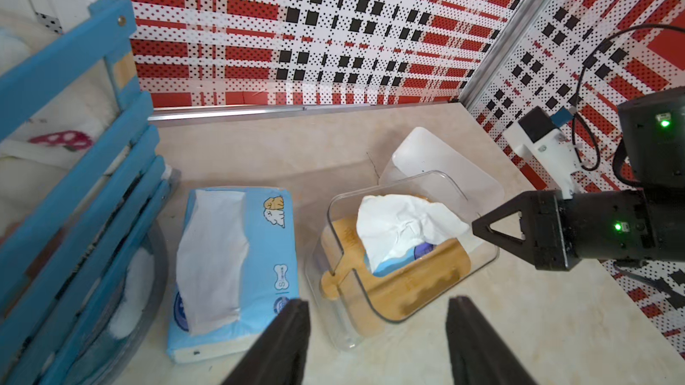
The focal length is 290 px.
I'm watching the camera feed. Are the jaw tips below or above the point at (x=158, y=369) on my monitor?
above
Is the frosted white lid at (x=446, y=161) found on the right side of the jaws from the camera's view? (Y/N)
Y
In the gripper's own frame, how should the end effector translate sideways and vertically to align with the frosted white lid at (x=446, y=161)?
right by 13 cm, down by 16 cm
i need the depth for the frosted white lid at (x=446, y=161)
51 cm
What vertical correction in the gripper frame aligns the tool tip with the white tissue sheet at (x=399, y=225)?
down by 11 cm
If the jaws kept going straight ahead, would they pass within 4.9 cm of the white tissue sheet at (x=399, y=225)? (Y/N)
N
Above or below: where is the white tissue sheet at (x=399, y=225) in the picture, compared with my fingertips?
above
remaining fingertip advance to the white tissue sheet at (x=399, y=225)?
17 cm
